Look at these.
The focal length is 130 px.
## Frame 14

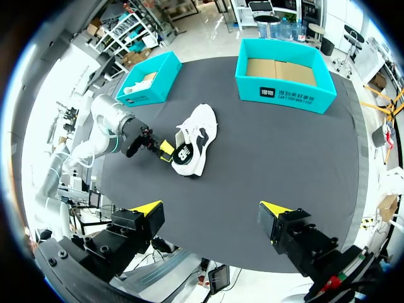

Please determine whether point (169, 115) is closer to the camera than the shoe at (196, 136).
Nope
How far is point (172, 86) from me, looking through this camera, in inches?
Roughly 25.9 inches from the viewpoint.
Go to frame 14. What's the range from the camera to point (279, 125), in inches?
Close to 17.4 inches.
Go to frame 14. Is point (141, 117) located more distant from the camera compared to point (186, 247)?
Yep
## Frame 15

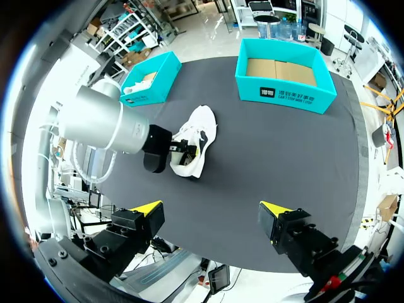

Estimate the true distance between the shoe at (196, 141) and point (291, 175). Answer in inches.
Estimated: 13.8 inches.
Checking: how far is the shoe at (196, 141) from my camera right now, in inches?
18.1 inches from the camera.
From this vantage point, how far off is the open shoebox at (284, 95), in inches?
Somewhere near 15.3 inches.
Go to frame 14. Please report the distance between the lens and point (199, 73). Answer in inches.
It's roughly 24.5 inches from the lens.
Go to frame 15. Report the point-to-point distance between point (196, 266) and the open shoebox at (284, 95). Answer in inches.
~44.6 inches
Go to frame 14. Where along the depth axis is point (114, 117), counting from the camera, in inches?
Maybe 13.0 inches.
